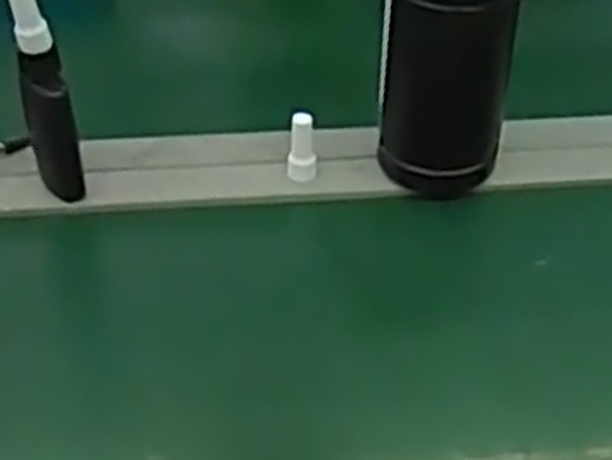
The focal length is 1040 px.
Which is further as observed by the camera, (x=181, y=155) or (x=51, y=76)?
(x=181, y=155)

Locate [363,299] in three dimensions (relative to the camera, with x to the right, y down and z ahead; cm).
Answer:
(4.1, 5.0, 73.4)

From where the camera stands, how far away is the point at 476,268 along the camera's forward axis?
73.3 cm

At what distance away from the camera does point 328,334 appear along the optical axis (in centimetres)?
73.0

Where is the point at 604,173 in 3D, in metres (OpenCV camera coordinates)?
(0.221, -0.041, 0.774)

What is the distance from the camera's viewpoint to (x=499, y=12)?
676 millimetres

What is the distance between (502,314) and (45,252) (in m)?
0.323

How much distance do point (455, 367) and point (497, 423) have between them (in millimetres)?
49

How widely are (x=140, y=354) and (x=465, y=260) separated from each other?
0.775 ft

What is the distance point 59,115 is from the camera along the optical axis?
0.711 meters

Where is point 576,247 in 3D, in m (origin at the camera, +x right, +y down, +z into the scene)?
(0.190, 0.012, 0.731)

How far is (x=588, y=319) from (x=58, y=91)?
0.392 metres

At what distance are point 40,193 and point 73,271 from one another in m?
0.074

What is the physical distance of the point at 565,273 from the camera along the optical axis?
2.389ft

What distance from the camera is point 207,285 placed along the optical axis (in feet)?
2.386

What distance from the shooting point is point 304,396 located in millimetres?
725

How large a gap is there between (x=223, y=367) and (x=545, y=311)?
0.228 m

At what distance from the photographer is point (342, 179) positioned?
0.765m

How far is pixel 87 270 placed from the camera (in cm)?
72.5
